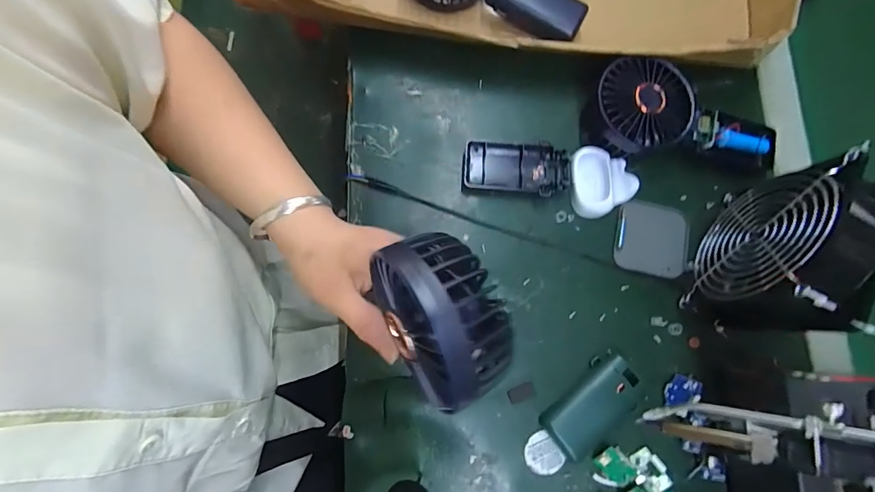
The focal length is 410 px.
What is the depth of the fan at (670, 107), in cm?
37.1
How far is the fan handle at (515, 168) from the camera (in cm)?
37.0
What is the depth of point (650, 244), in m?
0.372
